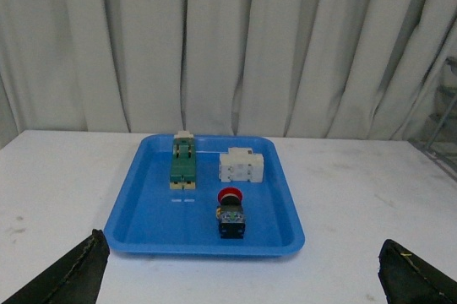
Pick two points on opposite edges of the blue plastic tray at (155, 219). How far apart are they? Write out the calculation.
Actual size ~ 26.2 cm
Edges: (119, 193), (291, 197)
Apparent size = sqrt((291 - 119)**2 + (197 - 193)**2) = 172 px
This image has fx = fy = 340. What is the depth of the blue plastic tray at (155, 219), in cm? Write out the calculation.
Distance = focal length * actual size / apparent size = 340 * 26.2 / 172 = 51.8 cm
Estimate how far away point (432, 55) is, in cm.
63.9
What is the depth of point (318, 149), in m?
0.72
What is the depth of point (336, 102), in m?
0.71
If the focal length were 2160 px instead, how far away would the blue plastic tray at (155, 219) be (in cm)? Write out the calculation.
Distance = focal length * actual size / apparent size = 2160 * 26.2 / 172 = 329.0 cm
